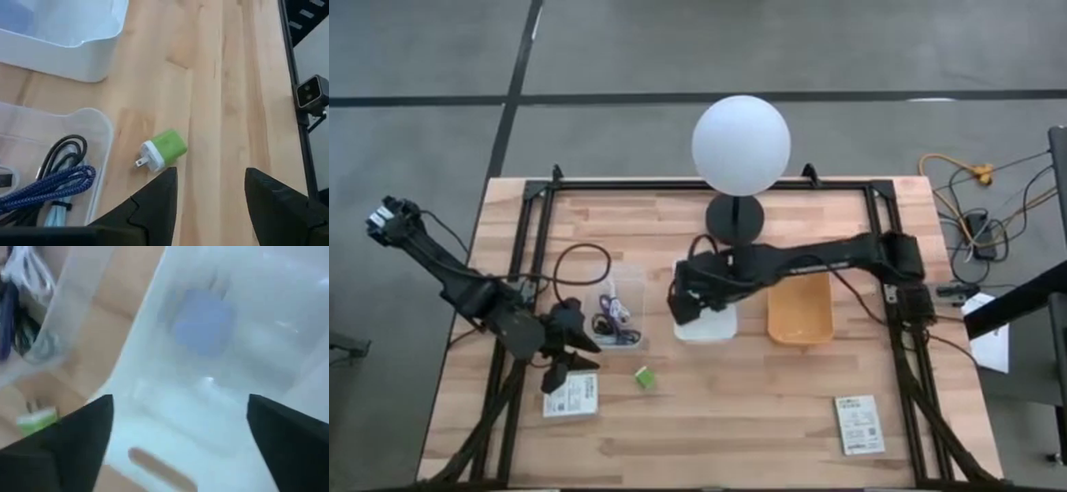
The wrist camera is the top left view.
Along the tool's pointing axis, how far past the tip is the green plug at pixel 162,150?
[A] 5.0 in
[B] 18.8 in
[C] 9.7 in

A

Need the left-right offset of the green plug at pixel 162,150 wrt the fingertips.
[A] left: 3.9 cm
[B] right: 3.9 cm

A

